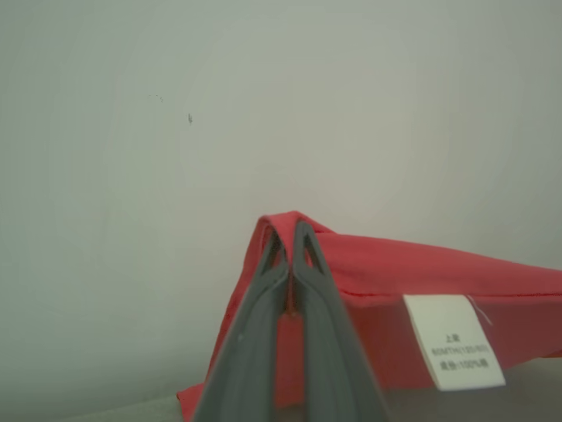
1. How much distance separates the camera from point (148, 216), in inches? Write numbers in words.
Thirteen inches.
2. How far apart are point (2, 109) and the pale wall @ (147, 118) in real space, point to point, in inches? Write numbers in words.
Five inches.
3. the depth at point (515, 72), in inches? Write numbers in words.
Eighteen inches.
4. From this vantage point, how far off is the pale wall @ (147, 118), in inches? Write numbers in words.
Twelve inches.
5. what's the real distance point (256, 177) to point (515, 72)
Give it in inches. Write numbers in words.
Nineteen inches.
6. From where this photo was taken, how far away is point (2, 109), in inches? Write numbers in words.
Ten inches.
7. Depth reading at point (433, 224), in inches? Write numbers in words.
Nineteen inches.
